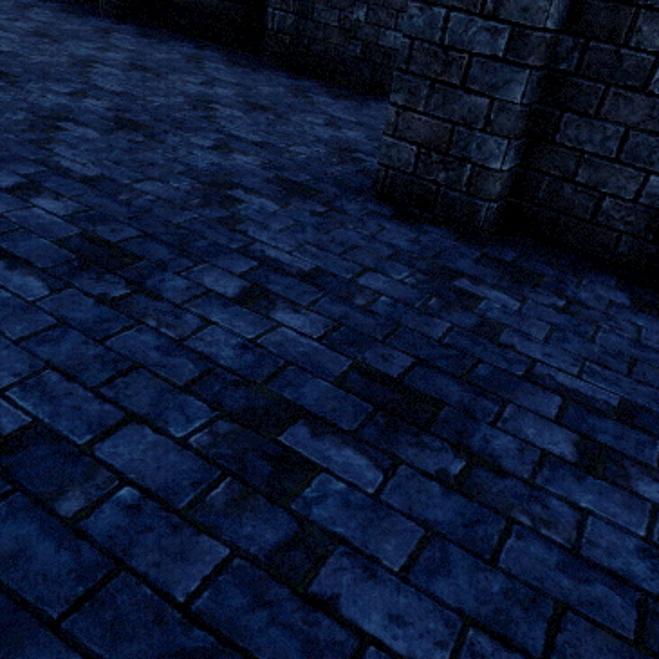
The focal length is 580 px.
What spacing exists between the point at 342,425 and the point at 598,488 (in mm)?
862

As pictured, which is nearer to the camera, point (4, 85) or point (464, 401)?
point (464, 401)

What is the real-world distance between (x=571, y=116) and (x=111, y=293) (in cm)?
268

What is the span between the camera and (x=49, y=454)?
1645mm

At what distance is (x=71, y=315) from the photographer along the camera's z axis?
7.29ft

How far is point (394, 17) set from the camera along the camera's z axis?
21.6 feet

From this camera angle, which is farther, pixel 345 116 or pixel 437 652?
pixel 345 116

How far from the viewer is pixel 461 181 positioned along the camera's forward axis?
11.5 feet

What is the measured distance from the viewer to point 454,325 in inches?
102

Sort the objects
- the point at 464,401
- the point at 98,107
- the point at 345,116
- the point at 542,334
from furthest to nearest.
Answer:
the point at 345,116 > the point at 98,107 > the point at 542,334 > the point at 464,401

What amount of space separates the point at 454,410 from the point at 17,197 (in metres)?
2.42

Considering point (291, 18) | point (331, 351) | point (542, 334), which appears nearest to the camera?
point (331, 351)

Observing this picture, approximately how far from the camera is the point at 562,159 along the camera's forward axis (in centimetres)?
340

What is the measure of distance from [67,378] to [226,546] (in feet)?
2.74

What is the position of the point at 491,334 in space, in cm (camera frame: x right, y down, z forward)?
(74, 3, 256)

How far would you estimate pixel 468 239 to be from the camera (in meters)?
3.51

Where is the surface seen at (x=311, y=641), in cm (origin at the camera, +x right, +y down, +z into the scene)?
(-4, 70, 128)

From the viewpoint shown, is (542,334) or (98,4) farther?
(98,4)

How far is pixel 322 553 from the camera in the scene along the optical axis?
148 cm

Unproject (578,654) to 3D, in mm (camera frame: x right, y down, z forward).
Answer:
(600, 780, 1333)

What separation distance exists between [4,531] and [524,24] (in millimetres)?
3163

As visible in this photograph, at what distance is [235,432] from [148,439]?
0.25 m

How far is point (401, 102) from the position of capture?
351cm
